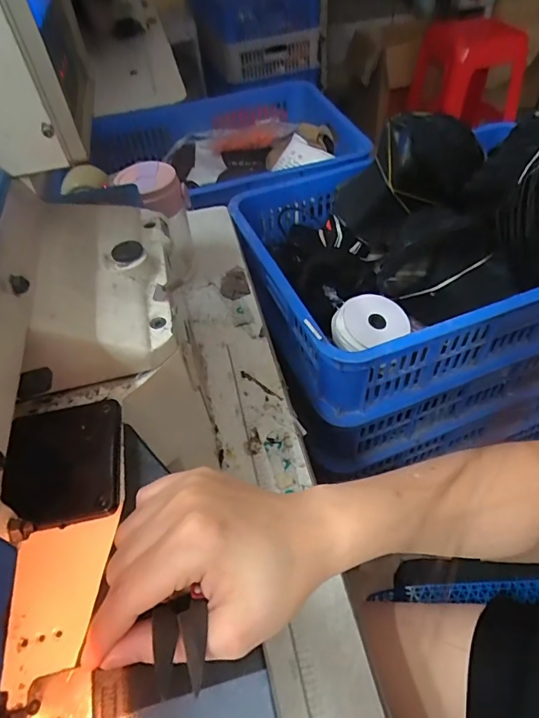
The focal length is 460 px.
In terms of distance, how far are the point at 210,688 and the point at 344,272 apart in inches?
24.88

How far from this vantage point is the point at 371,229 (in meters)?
0.723

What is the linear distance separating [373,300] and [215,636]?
1.883 feet

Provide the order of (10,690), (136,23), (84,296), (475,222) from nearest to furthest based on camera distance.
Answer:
(10,690), (84,296), (475,222), (136,23)

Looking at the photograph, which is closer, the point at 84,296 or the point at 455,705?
the point at 84,296

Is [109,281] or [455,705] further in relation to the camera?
[455,705]

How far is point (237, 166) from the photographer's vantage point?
1.050 meters

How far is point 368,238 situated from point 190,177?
406 millimetres

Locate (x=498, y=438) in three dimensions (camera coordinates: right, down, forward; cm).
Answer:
(46.3, 16.1, 91.8)

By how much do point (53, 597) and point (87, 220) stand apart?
0.902ft

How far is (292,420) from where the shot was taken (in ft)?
1.640

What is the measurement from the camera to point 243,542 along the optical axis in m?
0.201

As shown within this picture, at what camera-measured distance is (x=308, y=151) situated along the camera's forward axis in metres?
0.914

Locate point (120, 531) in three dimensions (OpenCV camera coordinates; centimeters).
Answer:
(-7.3, 8.6, 22.5)

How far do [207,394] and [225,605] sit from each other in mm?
337

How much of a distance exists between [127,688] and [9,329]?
18.9 cm

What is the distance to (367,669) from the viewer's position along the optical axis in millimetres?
352

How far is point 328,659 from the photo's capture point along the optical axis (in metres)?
0.356

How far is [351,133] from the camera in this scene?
33.58 inches

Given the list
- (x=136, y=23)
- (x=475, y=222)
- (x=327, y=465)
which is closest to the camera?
(x=475, y=222)

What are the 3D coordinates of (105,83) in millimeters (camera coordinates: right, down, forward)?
(-444, -747, 1234)

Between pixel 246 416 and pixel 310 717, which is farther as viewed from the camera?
pixel 246 416

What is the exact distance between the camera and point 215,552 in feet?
0.630
